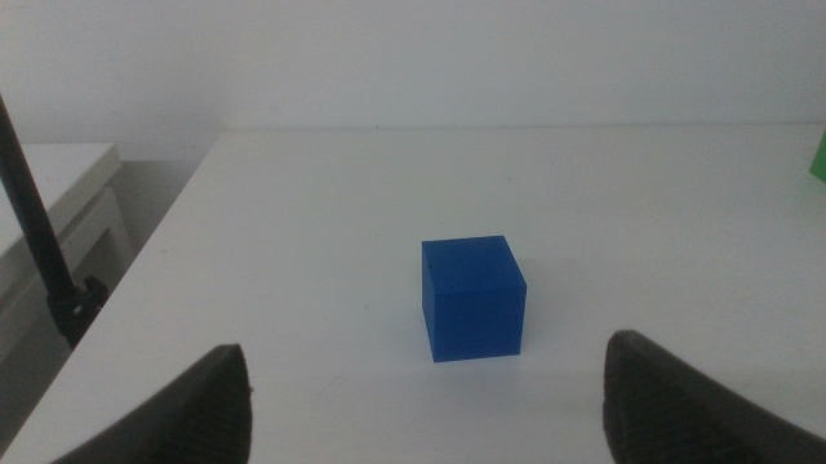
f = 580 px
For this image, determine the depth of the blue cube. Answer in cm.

Estimated at 30.7 cm.

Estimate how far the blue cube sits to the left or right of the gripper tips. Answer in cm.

My estimate is 2.9 cm right.

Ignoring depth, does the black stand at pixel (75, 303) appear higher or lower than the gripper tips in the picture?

In the picture, the black stand at pixel (75, 303) appears higher than the gripper tips.

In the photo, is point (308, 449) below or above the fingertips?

In the photo, point (308, 449) is below the fingertips.

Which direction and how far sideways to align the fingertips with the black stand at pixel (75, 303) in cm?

Close to 27.0 cm left.

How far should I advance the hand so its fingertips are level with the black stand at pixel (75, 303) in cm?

Roughly 31.5 cm.

